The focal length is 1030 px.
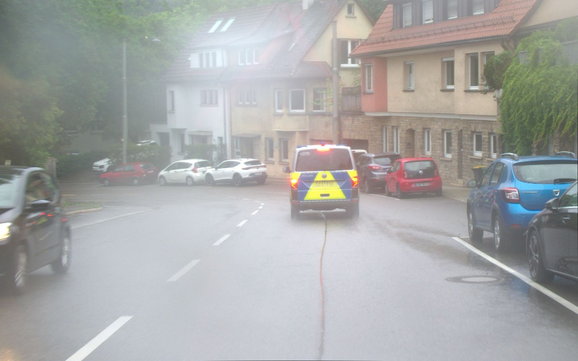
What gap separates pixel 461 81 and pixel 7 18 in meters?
28.3

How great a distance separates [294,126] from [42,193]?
146 ft

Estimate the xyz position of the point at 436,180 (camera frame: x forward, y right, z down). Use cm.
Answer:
(3758, 546, 15)

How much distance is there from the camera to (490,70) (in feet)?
127

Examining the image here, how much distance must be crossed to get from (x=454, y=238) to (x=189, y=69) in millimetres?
52645

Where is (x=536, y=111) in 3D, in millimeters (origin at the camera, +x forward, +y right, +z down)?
(29047, 7035, -1828)

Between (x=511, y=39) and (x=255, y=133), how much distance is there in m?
28.0

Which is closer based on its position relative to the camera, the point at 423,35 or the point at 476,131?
the point at 476,131

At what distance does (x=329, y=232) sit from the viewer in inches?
881

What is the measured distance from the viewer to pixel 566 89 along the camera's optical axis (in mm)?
25304

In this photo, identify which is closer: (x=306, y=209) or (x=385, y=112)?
(x=306, y=209)

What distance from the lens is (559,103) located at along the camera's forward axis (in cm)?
2623

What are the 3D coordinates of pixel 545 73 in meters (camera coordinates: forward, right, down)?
(28.43, 7.11, -2.83)

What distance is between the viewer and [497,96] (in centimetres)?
3822

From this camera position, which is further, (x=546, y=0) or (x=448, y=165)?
(x=448, y=165)

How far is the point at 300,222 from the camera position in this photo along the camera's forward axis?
25993mm

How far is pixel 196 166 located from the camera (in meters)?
61.3

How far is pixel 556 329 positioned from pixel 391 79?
41111 millimetres

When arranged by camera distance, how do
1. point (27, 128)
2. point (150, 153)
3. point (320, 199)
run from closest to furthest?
point (320, 199), point (27, 128), point (150, 153)

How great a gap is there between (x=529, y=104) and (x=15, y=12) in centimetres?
1552

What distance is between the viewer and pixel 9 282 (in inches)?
464

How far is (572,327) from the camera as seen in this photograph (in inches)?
373

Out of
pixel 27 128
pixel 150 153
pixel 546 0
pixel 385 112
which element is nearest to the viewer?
pixel 27 128
